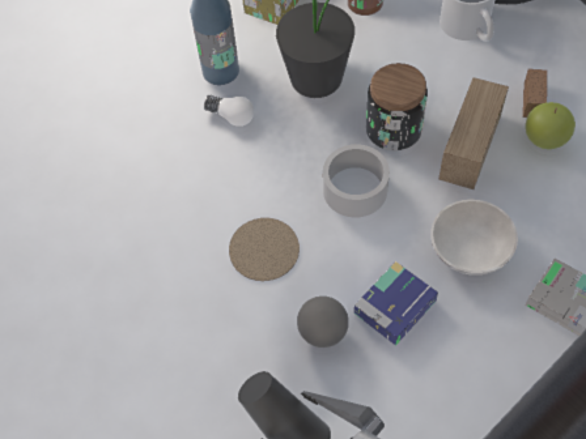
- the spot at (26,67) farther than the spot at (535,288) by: 0.3 meters
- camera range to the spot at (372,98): 1.2 meters
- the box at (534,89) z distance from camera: 1.3 meters
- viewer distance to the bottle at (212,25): 1.3 meters
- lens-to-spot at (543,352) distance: 1.1 meters
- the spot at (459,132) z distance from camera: 1.2 meters
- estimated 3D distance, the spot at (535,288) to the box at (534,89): 0.3 meters
